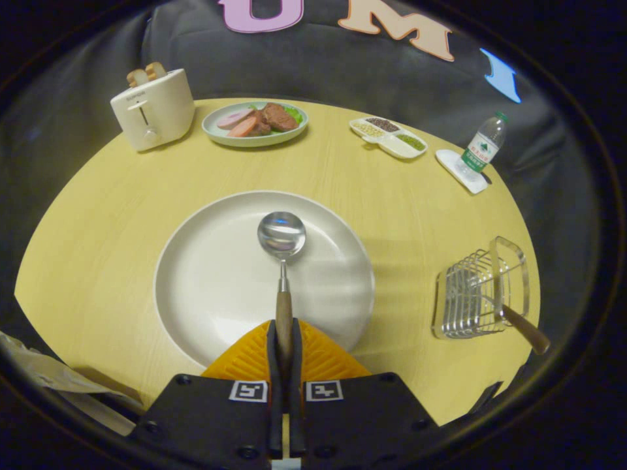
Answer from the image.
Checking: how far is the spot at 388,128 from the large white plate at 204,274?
51.6cm
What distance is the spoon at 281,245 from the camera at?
19.8cm
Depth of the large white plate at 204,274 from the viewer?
20.2cm
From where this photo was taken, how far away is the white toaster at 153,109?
23.5cm
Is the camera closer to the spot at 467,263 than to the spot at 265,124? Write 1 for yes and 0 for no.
1
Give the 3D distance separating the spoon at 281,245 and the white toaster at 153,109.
37.2cm
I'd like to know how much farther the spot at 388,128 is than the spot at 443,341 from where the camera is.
23.9cm
